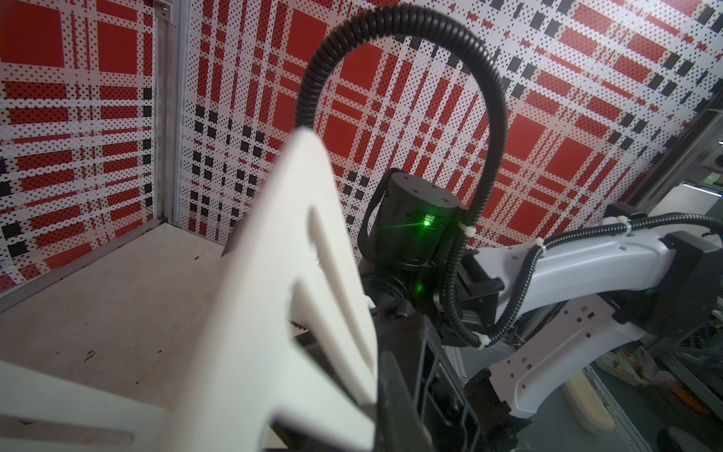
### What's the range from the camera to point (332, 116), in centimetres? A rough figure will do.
54 cm

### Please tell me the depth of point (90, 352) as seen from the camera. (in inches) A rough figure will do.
14 in

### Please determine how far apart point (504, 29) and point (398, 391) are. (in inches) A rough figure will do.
23 in

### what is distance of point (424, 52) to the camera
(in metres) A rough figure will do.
0.49 m

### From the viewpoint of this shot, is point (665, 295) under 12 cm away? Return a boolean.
false

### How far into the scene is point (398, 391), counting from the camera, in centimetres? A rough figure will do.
7 cm

